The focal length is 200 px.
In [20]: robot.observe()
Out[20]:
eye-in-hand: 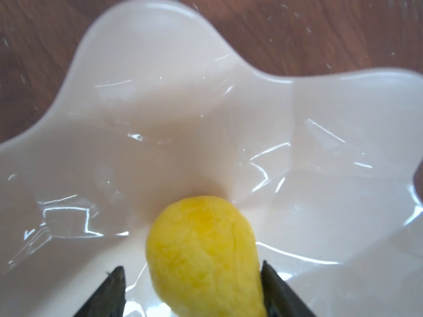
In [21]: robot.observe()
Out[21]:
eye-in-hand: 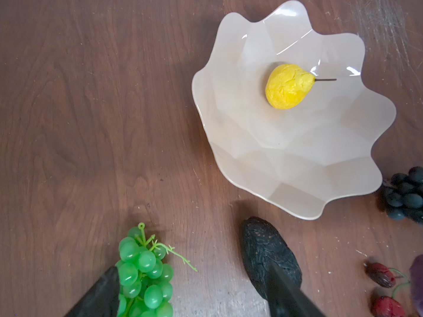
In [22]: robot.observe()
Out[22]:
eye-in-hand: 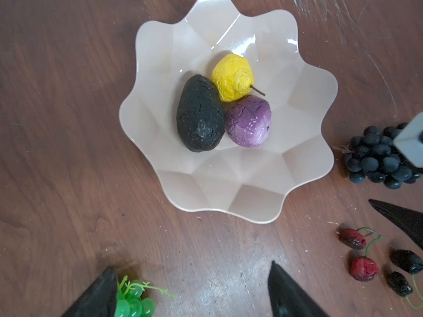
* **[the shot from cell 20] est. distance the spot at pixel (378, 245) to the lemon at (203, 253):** 11.2 cm
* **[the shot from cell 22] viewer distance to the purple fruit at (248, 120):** 23.6 cm
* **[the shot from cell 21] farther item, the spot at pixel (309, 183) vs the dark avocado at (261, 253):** the spot at pixel (309, 183)
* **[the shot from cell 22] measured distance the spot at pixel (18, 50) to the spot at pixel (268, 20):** 33.2 cm
